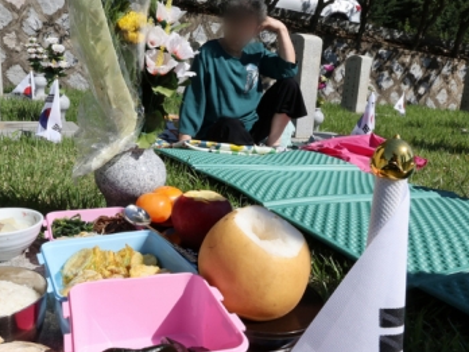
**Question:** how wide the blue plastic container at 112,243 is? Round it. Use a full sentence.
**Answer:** Side to side, the width of the blue plastic container at 112,243 is about 15 cm.

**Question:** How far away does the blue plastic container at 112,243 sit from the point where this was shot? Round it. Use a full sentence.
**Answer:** The distance from the camera to the blue plastic container at 112,243 comes out to 72 cm.

